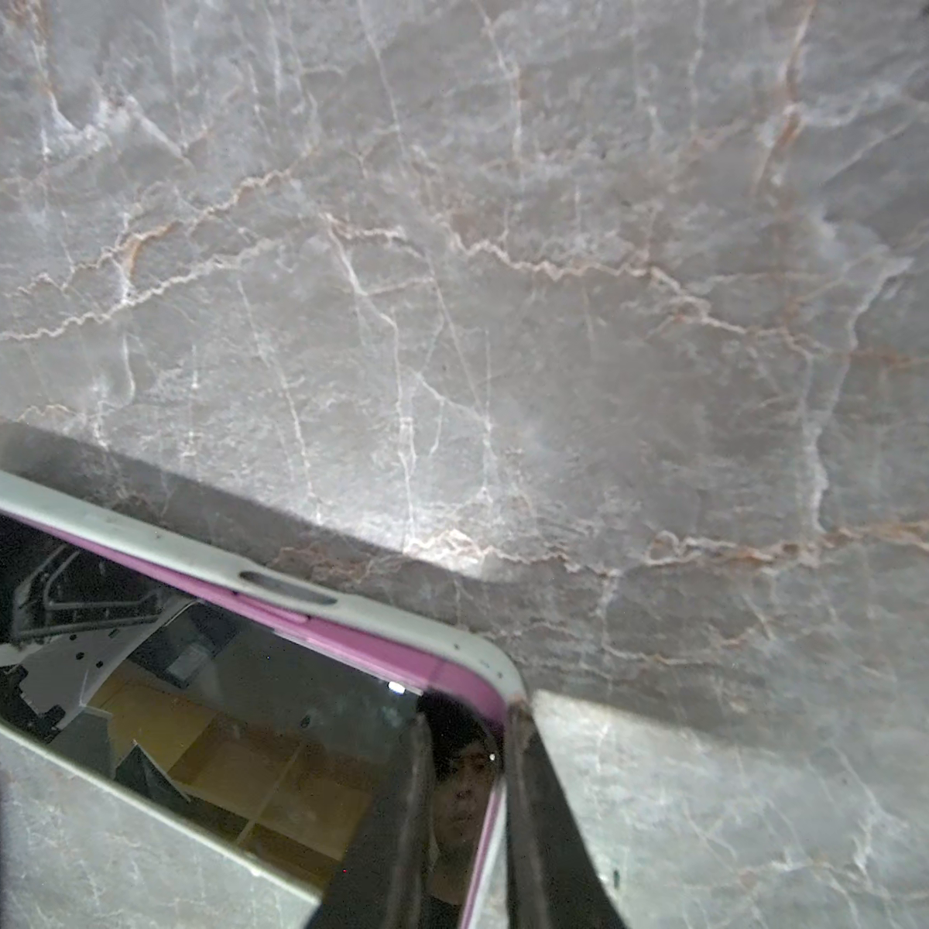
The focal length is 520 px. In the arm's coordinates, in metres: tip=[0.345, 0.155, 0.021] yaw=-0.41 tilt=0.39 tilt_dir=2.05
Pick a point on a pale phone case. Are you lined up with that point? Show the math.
Pale phone case: pixel (201, 556)
Spot straight below the gripper: (465, 732)
Offset right in the image ~ -0.062 m
Offset up in the image ~ 0.022 m
Image right, in the arm's axes = (cos(yaw), sin(yaw)) = (cos(-0.41), sin(-0.41)) = (0.917, -0.399)
Image up, in the arm's axes = (-sin(yaw), cos(yaw)) = (0.399, 0.917)
Move = offset right * image right + offset up * image up = -0.062 * (0.917, -0.399) + 0.022 * (0.399, 0.917) = (-0.048, 0.045) m
Target = tip + move = (0.345, 0.155) + (-0.048, 0.045) = (0.297, 0.200) m
Distance to move = sqrt((-0.048)**2 + 0.045**2) = 0.066 m
Lined up (within 0.02 m)? 0.066 >= 0.02, so no
